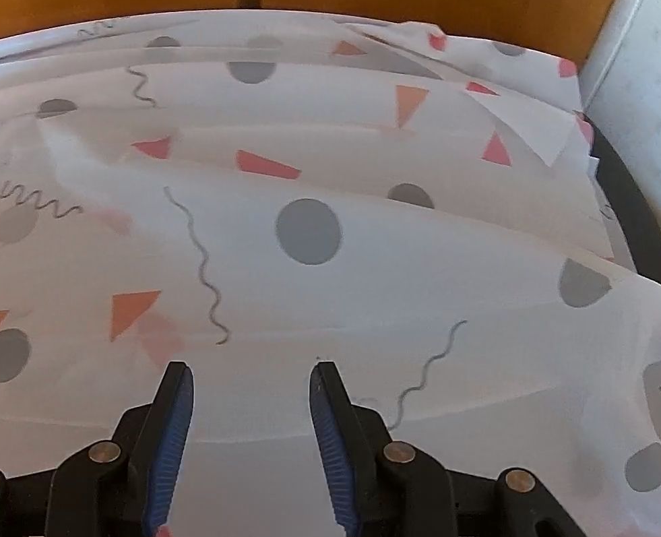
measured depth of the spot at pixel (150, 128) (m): 0.227
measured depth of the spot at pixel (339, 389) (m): 0.103
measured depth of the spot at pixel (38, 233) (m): 0.194
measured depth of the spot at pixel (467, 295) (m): 0.186
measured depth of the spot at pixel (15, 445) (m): 0.135
